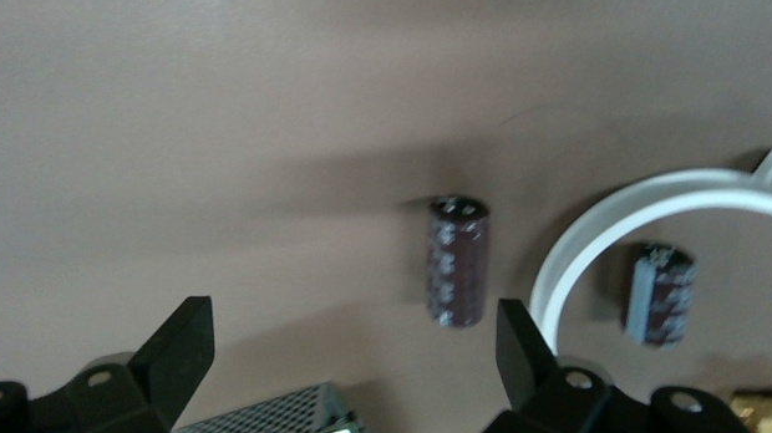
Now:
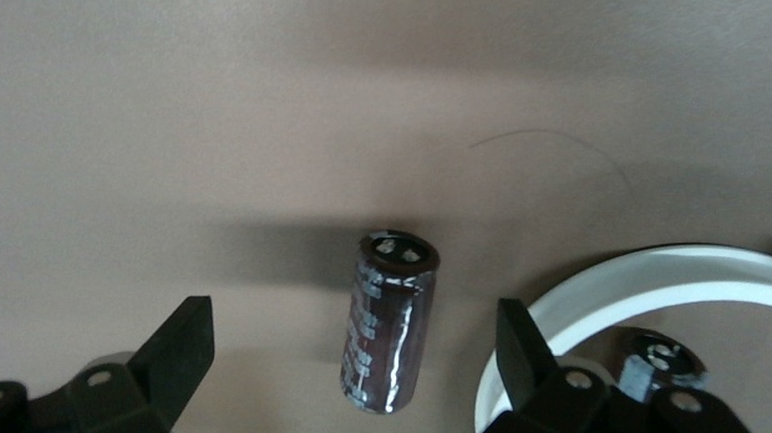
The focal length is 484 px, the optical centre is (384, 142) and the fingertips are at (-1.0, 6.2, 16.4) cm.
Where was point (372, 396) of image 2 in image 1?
[455, 313]
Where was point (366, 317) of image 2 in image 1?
[443, 258]
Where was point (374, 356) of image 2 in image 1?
[453, 285]
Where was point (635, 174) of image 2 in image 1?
[623, 127]
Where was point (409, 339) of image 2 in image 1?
[476, 270]
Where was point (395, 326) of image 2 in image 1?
[465, 262]
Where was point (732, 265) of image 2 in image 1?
[705, 181]
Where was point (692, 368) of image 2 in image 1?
[687, 259]
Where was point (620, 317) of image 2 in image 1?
[625, 230]
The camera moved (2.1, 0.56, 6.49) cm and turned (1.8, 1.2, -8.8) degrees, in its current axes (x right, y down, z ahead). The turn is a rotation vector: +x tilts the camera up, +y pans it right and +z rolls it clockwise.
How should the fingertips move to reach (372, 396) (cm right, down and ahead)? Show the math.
Same point in image 1: (455, 313)
Lens distortion: small
Corrected for the turn = (455, 313) rotated by (-1.8, -1.2, 8.8) degrees = (417, 338)
Disparity in y = 338 - 396 = -58 px
Pixels from centre = 338 - 142 = 196 px
Depth = (focal length * move down - pixels from centre * move ahead) / disparity = (484 * 0.56 - 196 * 6.49) / (-58) = (271.04 - 1272.04) / (-58) = -1001 / (-58) = 17.3 cm
Right of the camera = (x - centre x) * depth / focal length = (372 - 384) * 17.3 / 484 = -0.4 cm
Down from the camera = (y - centre y) * depth / focal length = (396 - 142) * 17.3 / 484 = 9.1 cm
Offset = (right, down, depth) - fingertips = (-0.4, 9.1, 17.3) - (-1.0, 6.2, 16.4) = (0.6, 2.9, 0.9) cm
Would closing now pinch that exact spot? no
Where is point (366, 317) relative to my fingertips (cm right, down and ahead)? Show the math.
Same point in image 1: (443, 258)
Lens distortion: small
Corrected for the turn = (443, 258) rotated by (-1.8, -1.2, 8.8) degrees = (414, 281)
Disparity in x = 414 - 366 = 48 px
Pixels from centre = 414 - 384 = 30 px
Depth = (focal length * move right - pixels from centre * move ahead) / disparity = (484 * 2.1 - 30 * 6.49) / 48 = (1016.4 - 194.7) / 48 = 821.7 / 48 = 17.1 cm
Right of the camera = (x - centre x) * depth / focal length = (366 - 384) * 17.1 / 484 = -0.6 cm
Down from the camera = (y - centre y) * depth / focal length = (317 - 142) * 17.1 / 484 = 6.2 cm
Offset = (right, down, depth) - fingertips = (-0.6, 6.2, 17.1) - (-1.0, 6.2, 16.4) = (0.4, 0.0, 0.7) cm
Would closing now pinch that exact spot? maybe
